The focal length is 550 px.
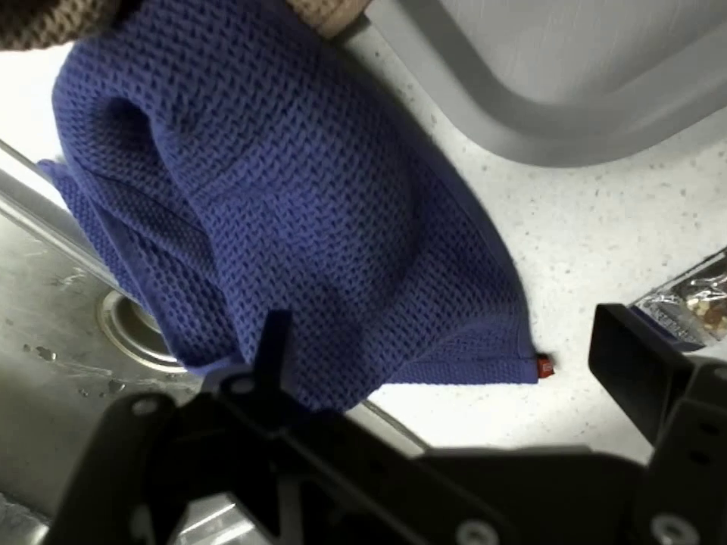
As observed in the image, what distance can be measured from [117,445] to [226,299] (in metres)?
0.15

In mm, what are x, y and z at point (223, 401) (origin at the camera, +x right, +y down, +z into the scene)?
(-28, 26, 109)

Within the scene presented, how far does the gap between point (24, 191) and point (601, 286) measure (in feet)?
0.99

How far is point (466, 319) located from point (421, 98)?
0.10 metres

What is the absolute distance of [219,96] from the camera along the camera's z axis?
0.18 metres

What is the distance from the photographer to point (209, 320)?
260 millimetres

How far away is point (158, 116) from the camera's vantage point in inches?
7.34

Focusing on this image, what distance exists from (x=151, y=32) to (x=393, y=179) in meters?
0.10

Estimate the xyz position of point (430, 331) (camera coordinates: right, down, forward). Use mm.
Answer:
(30, 27, 255)

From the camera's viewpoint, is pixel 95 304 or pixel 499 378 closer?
pixel 499 378

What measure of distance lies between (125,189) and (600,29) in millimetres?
199

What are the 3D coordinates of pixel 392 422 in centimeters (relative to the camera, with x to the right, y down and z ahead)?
(1.9, 9.8, 36.4)

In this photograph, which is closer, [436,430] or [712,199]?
[712,199]

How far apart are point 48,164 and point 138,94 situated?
112 millimetres

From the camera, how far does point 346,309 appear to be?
24.0 cm

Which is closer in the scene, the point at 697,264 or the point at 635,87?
the point at 635,87

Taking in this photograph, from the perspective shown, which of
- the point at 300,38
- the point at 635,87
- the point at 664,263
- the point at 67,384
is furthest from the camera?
the point at 67,384

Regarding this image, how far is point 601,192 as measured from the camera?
243mm

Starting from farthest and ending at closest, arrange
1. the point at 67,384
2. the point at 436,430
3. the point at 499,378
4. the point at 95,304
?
the point at 67,384 → the point at 95,304 → the point at 436,430 → the point at 499,378

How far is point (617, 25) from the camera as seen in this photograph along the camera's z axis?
0.20 metres

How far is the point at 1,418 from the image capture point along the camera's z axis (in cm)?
56.6

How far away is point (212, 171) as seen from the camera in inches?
8.14

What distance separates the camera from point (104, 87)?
18.6 cm
